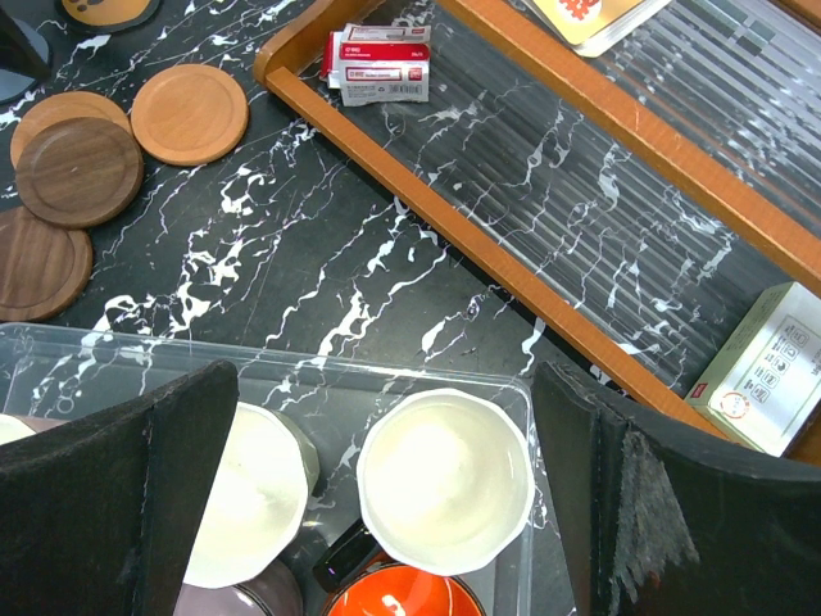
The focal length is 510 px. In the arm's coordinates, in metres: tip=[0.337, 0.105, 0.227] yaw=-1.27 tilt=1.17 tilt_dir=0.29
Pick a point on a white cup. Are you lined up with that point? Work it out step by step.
White cup: at (445, 481)
Where the gripper would land if it went straight down: (384, 404)
Error right in the image ~ 0.030 m
Error up in the image ~ -0.036 m
Image right, in the arm's axes = (cos(yaw), sin(yaw)) = (cos(-1.27), sin(-1.27)) = (0.296, -0.955)
Image up, in the arm's axes = (-sin(yaw), cos(yaw)) = (0.955, 0.296)
Move = error right * image right + error up * image up = 0.030 * (0.296, -0.955) + (-0.036) * (0.955, 0.296) = (-0.025, -0.039) m
Goal = tip + move = (0.337, 0.105) + (-0.025, -0.039) = (0.312, 0.066) m
Length of the move = sqrt((-0.025)**2 + (-0.039)**2) = 0.046 m
Lined up (within 0.02 m)? 0.046 >= 0.02, so no
